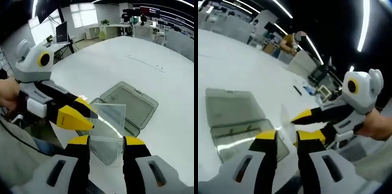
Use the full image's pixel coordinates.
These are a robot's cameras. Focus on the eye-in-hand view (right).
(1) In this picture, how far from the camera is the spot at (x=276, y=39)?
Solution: 344.3 centimetres
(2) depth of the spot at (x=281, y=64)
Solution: 116.5 centimetres
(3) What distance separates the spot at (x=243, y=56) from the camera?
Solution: 49.9 centimetres
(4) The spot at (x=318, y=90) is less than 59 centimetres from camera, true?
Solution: No
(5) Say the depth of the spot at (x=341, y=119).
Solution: 13.9 centimetres
